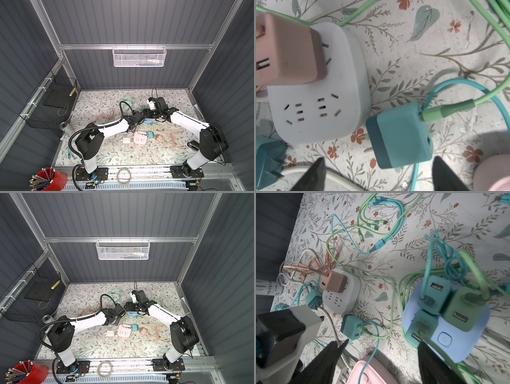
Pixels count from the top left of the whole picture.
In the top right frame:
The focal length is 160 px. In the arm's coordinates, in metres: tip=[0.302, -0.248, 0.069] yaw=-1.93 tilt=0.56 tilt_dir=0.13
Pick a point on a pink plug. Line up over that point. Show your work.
Pink plug: at (281, 53)
Where the gripper would land: (387, 147)
Error right in the picture: about -0.057 m
Error up in the picture: about 0.065 m
Picture right, in the arm's axes = (cos(yaw), sin(yaw)) = (cos(-1.93), sin(-1.93)) = (-0.352, -0.936)
Picture up, in the arm's axes = (-sin(yaw), cos(yaw)) = (0.936, -0.352)
Move = error right * picture right + error up * picture up = -0.057 * (-0.352, -0.936) + 0.065 * (0.936, -0.352) = (0.081, 0.030) m
Target = tip + move = (0.302, -0.248) + (0.081, 0.030) = (0.383, -0.218) m
Distance to move = sqrt(0.081^2 + 0.030^2) = 0.086 m
Lined up before moving (within 0.02 m)? 0.086 >= 0.02, so no
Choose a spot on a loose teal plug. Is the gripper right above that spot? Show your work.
Loose teal plug: at (401, 135)
Where the gripper would land: (387, 147)
Error right in the picture: about 0.011 m
Error up in the picture: about 0.011 m
Picture right, in the arm's axes = (cos(yaw), sin(yaw)) = (cos(-1.93), sin(-1.93)) = (-0.352, -0.936)
Picture up, in the arm's axes = (-sin(yaw), cos(yaw)) = (0.936, -0.352)
Move = error right * picture right + error up * picture up = 0.011 * (-0.352, -0.936) + 0.011 * (0.936, -0.352) = (0.006, -0.014) m
Target = tip + move = (0.302, -0.248) + (0.006, -0.014) = (0.308, -0.262) m
Distance to move = sqrt(0.006^2 + (-0.014)^2) = 0.015 m
Lined up (within 0.02 m)? 0.015 < 0.02, so yes
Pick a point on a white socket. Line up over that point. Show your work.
White socket: at (324, 111)
Where the gripper would land: (387, 147)
Error right in the picture: about -0.056 m
Error up in the picture: about 0.024 m
Picture right, in the arm's axes = (cos(yaw), sin(yaw)) = (cos(-1.93), sin(-1.93)) = (-0.352, -0.936)
Picture up, in the arm's axes = (-sin(yaw), cos(yaw)) = (0.936, -0.352)
Move = error right * picture right + error up * picture up = -0.056 * (-0.352, -0.936) + 0.024 * (0.936, -0.352) = (0.042, 0.044) m
Target = tip + move = (0.302, -0.248) + (0.042, 0.044) = (0.344, -0.204) m
Distance to move = sqrt(0.042^2 + 0.044^2) = 0.061 m
Lined up before moving (within 0.02 m)? 0.061 >= 0.02, so no
